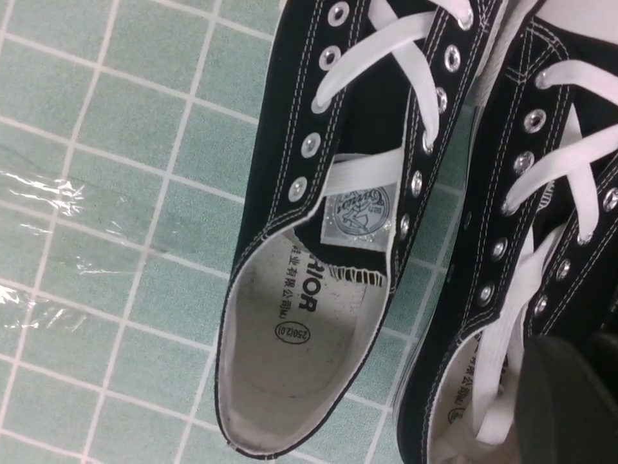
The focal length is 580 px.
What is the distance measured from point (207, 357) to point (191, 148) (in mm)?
111

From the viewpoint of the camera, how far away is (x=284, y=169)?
0.752ft

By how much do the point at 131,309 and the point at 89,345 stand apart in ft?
0.100

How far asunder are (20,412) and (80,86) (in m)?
0.178

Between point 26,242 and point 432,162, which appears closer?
point 432,162

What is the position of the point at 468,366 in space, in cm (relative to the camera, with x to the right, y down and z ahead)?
(6.9, 5.9, 24.9)

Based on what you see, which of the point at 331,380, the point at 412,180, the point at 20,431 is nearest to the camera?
the point at 412,180

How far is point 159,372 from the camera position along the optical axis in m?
0.319

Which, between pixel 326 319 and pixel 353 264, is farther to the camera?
pixel 326 319

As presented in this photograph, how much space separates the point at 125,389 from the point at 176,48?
181mm

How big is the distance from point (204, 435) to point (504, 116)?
22.6 centimetres

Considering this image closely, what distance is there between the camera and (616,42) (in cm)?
22.0

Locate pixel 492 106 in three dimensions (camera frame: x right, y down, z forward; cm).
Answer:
(8.0, -5.5, 25.0)

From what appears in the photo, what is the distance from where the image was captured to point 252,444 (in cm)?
22.8

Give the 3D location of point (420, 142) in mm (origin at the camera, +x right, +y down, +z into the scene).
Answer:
(41, -33, 210)

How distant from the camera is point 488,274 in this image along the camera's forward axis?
218 mm

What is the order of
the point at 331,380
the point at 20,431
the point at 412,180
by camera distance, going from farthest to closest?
1. the point at 20,431
2. the point at 331,380
3. the point at 412,180

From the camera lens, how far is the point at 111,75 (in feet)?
0.983

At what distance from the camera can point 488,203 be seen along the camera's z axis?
0.232 m

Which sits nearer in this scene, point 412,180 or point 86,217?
point 412,180

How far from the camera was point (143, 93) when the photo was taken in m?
0.299

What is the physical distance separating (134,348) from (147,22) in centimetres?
16.8

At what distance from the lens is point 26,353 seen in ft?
1.060
